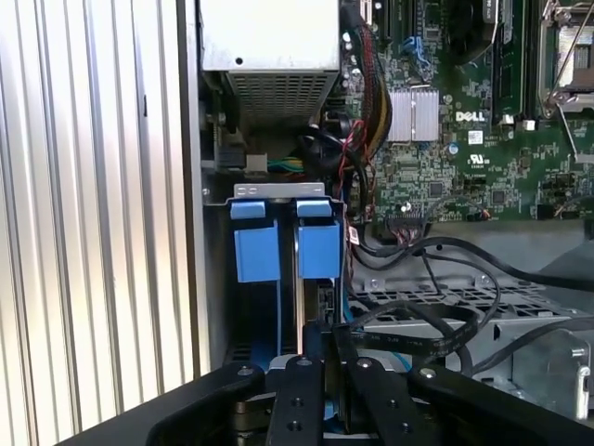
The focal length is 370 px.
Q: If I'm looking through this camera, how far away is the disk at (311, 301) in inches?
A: The disk at (311, 301) sits about 7.5 inches away.
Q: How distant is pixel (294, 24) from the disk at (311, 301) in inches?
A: Close to 5.2 inches.
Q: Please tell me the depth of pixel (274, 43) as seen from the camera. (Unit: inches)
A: 6.5 inches or so.
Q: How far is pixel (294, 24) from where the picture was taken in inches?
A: That's 6.5 inches.
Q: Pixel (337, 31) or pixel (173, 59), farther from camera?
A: Pixel (173, 59) is further.
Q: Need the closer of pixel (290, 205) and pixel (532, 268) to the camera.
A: Pixel (290, 205) is closest.
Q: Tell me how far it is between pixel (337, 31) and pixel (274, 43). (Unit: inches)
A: Approximately 1.2 inches.
